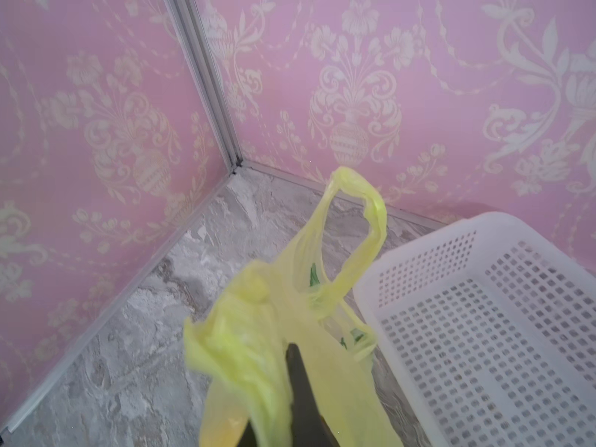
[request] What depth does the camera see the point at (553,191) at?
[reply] Around 38.5 centimeters.
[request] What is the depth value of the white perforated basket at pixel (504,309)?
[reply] Maybe 39.9 centimeters.
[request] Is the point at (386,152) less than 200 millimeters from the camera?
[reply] No.
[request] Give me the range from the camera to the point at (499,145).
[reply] It's about 37.6 centimeters away.
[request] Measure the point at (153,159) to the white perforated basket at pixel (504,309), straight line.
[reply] Best guess: 66.3 centimeters.
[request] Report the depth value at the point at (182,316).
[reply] I'd say 43.9 centimeters.
